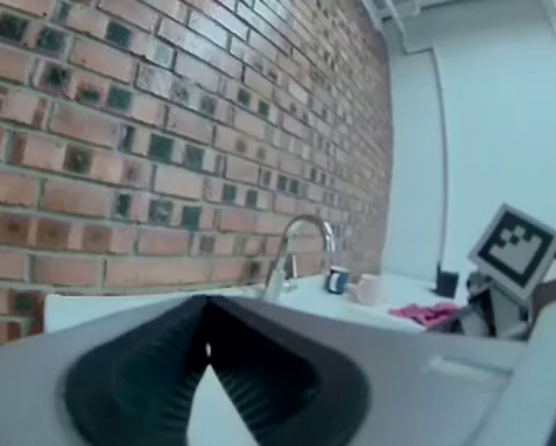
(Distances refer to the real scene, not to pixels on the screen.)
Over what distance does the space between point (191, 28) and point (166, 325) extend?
556 mm

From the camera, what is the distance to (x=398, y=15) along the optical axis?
4.614 ft

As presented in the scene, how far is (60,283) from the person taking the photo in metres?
0.30

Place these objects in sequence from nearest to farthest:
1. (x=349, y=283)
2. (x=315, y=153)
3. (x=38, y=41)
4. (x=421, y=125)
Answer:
(x=38, y=41) < (x=315, y=153) < (x=349, y=283) < (x=421, y=125)

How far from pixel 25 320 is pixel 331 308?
769 millimetres

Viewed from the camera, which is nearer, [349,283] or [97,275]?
[97,275]

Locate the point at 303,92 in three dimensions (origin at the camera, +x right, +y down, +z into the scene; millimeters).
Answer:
(100, -409, 749)

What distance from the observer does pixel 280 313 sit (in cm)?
9.8

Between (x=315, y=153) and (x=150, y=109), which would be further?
(x=315, y=153)

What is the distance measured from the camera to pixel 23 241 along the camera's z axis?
0.24m

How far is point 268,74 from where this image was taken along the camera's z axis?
0.61 metres

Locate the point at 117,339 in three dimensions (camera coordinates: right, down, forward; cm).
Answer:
(-4.5, 3.8, 6.3)

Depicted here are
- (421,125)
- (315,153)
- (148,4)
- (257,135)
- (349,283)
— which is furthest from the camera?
(421,125)

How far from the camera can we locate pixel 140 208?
0.39 metres

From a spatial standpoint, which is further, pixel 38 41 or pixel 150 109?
pixel 150 109

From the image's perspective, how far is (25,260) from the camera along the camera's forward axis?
248mm

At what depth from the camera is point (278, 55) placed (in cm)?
63.1

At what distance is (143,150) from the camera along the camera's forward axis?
1.226ft

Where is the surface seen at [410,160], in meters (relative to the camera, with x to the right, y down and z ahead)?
(0.908, -0.384, 1.656)

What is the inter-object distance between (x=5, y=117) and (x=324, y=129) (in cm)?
90.7

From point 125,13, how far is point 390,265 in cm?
185.5

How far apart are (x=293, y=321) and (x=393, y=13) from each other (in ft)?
6.89

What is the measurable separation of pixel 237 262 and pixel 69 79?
0.53 metres
